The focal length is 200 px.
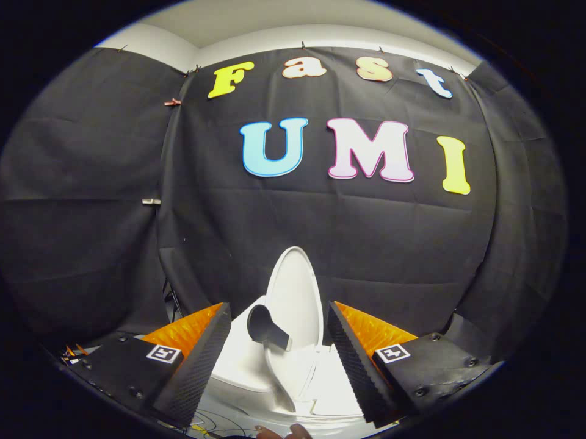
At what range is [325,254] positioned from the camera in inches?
29.96

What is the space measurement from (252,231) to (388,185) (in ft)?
1.936

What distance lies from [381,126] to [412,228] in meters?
0.500

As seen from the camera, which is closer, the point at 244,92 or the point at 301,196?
the point at 301,196

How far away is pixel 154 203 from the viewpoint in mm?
930

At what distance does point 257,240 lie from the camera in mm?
824

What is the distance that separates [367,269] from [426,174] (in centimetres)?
50.4

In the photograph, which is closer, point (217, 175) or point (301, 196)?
point (301, 196)

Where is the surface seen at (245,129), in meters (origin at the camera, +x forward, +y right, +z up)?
(0.850, -0.219, 0.497)

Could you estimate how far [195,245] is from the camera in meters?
0.915

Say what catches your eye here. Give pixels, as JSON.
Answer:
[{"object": "toilet lid", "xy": [294, 292]}]

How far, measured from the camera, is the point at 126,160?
0.767 meters

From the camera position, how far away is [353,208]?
726mm

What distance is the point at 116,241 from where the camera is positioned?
2.401ft

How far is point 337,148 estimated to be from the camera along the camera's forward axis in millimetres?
741

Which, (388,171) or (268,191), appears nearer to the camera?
(388,171)

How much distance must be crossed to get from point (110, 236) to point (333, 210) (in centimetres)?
109.4

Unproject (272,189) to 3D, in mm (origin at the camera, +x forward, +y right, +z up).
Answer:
(803, -82, 139)
